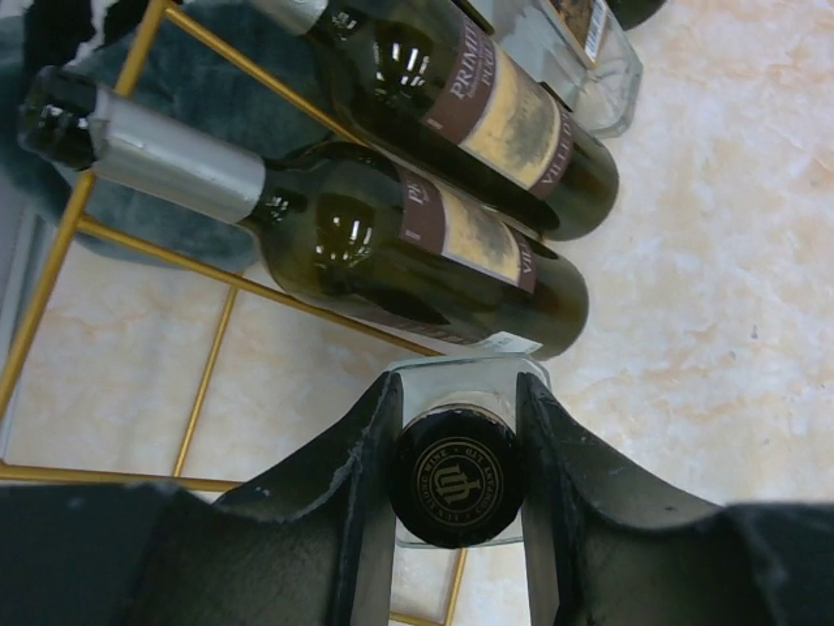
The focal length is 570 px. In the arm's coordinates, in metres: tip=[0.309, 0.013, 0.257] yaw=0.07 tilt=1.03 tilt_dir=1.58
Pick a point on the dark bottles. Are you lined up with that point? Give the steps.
Dark bottles: at (420, 249)
Where the gripper would land if it went straight down: (460, 386)
Error right in the picture ≈ -0.009 m
Error up in the picture ≈ 0.061 m
Picture right, in the arm's axes = (cos(yaw), sin(yaw)) = (cos(0.07), sin(0.07)) = (0.998, 0.070)
Picture up, in the arm's axes = (-sin(yaw), cos(yaw)) = (-0.070, 0.998)
Move = error right × picture right + error up × picture up = -0.009 × (0.998, 0.070) + 0.061 × (-0.070, 0.998) = (-0.013, 0.060) m
New position = tip + move = (0.309, 0.013) + (-0.013, 0.060) = (0.296, 0.073) m
Distance to move = √((-0.013)² + 0.060²) = 0.061 m
Lined up (within 0.02 m)? 0.061 ≥ 0.02, so no
